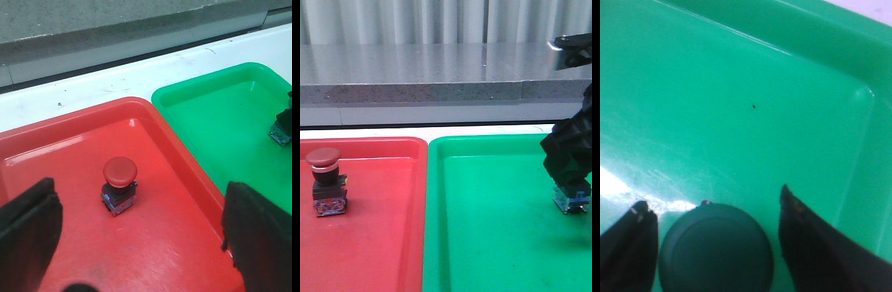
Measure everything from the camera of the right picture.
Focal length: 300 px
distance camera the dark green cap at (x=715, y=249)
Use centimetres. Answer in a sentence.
Looking through the camera, the dark green cap at (x=715, y=249) is about 10.2 centimeters away.
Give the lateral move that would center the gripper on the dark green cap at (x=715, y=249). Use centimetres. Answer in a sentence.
The left-right offset of the dark green cap at (x=715, y=249) with respect to the end effector is 0.1 centimeters left.
